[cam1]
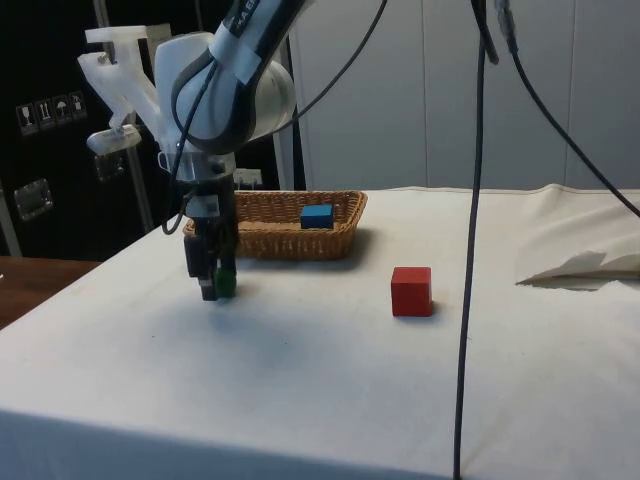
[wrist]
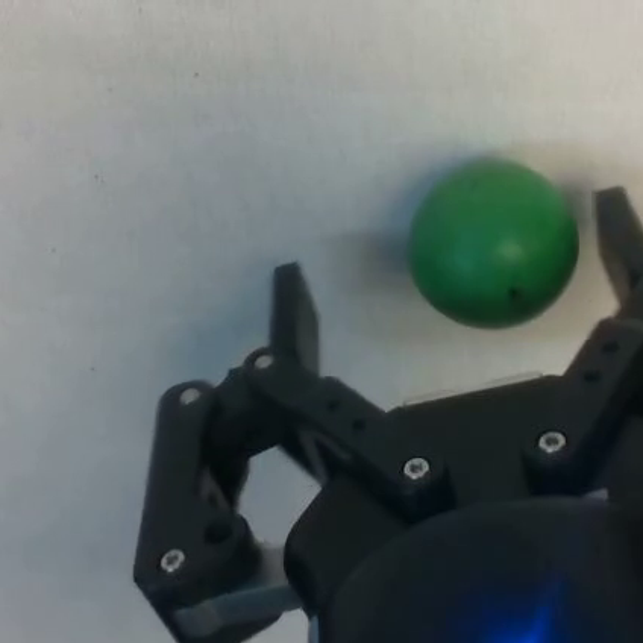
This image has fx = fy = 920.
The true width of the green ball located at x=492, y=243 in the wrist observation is 0.042 metres.
